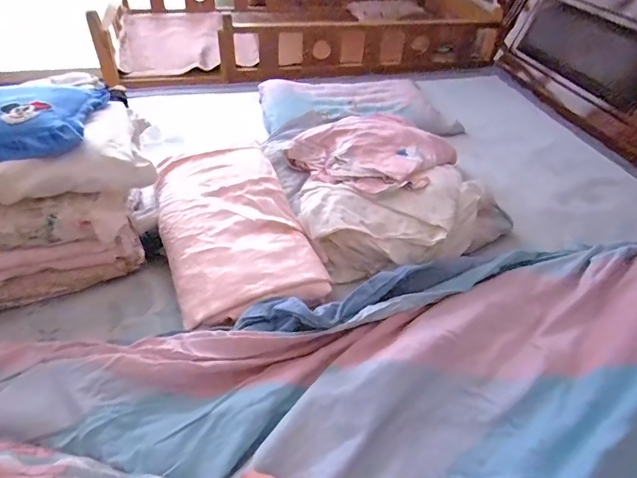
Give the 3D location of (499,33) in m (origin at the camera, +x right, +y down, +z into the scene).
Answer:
(0.908, -1.031, 2.098)

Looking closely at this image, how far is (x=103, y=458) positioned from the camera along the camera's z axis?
561 mm

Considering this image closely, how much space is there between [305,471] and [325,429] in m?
0.064

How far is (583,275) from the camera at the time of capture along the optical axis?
34.39 inches

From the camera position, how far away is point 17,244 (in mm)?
712

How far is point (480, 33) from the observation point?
1747mm

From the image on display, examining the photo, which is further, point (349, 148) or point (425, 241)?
point (349, 148)

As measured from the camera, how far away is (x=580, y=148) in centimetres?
142.8

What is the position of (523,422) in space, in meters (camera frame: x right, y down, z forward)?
(0.334, 0.299, 0.683)

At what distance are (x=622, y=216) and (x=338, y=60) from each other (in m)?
1.293

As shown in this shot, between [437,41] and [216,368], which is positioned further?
[437,41]

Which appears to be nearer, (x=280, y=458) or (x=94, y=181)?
(x=280, y=458)

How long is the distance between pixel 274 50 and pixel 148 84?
567 mm

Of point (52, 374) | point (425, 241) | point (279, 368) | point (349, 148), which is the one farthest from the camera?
point (349, 148)

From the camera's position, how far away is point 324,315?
71.3cm

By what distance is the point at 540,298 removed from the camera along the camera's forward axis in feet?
2.812

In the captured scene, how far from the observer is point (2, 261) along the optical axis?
2.329 ft

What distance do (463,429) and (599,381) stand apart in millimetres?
254

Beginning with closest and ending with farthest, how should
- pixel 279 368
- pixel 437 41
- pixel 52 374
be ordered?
pixel 52 374 → pixel 279 368 → pixel 437 41

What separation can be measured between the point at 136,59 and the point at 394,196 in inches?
55.84

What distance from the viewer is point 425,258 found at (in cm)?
86.6

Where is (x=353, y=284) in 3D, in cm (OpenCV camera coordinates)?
(7.5, 9.9, 91.0)

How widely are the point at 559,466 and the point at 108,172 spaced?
2.871 feet
